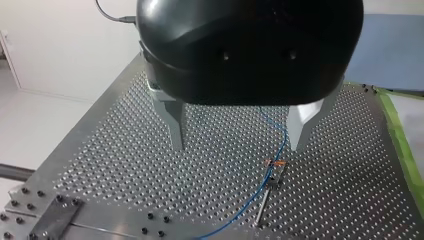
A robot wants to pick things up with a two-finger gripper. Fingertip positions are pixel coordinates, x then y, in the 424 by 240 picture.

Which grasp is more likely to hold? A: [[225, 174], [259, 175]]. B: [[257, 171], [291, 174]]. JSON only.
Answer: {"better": "B", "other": "misses"}

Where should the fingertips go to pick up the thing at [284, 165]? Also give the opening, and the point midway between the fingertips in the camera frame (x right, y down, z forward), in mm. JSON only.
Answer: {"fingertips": [[257, 172], [292, 177]], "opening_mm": 55, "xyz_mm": [95, 73, 488]}

